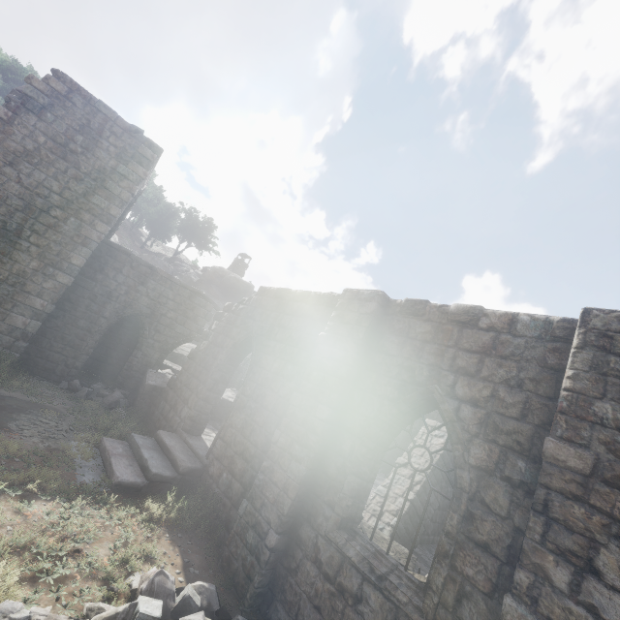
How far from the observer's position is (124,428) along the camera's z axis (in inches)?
413

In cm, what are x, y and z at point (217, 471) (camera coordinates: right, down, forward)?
(-260, 454, 872)

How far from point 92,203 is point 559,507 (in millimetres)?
16149

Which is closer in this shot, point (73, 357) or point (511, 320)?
point (511, 320)

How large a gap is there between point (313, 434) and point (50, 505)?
5364 millimetres

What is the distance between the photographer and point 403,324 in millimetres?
7082

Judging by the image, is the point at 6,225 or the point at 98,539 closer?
the point at 98,539

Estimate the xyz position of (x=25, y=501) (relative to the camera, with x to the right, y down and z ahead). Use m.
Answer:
(-5.39, 3.63, 5.88)

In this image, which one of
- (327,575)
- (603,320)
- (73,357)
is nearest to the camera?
(603,320)

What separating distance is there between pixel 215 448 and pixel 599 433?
28.7 ft

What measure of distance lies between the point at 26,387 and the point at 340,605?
11993 mm

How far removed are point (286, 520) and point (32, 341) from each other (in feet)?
42.1

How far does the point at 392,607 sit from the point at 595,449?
12.3ft

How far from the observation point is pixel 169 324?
15.4 m

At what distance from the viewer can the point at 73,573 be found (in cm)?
500

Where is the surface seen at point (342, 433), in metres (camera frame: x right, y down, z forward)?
(0.71, 2.69, 6.75)

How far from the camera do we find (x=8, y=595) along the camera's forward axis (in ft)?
13.4

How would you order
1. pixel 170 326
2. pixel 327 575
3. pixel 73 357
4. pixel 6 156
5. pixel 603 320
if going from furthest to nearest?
pixel 170 326
pixel 73 357
pixel 6 156
pixel 327 575
pixel 603 320

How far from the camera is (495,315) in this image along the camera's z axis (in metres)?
5.84

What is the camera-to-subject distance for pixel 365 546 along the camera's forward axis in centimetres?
557

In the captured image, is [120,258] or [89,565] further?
[120,258]

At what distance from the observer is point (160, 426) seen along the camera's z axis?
468 inches

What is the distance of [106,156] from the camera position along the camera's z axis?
41.5 feet
